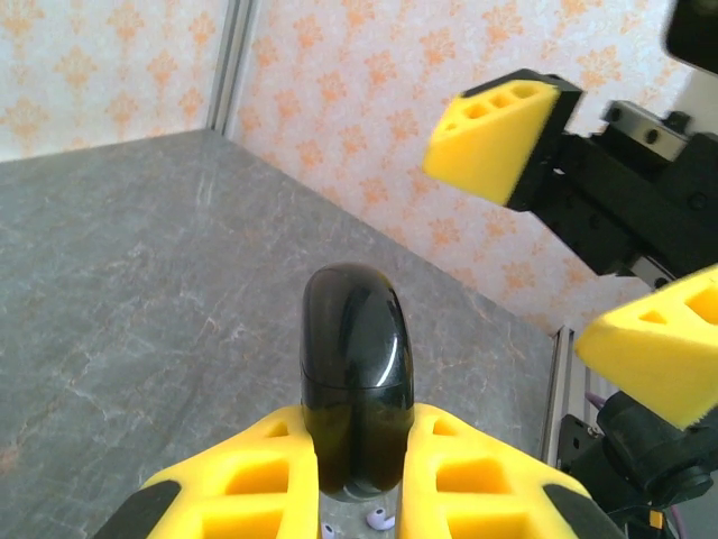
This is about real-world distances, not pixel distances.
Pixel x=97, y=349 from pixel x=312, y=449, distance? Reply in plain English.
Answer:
Straight line: 382 mm.
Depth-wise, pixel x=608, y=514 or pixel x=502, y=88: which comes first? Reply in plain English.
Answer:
Pretty sure it's pixel x=502, y=88.
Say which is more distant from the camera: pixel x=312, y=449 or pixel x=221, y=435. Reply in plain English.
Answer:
Pixel x=221, y=435 sits farther back.
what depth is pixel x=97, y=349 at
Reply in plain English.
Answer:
Looks like 382 mm.
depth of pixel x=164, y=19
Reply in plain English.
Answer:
Estimated at 650 mm.
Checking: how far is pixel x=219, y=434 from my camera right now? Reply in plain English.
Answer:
Looks like 363 mm.
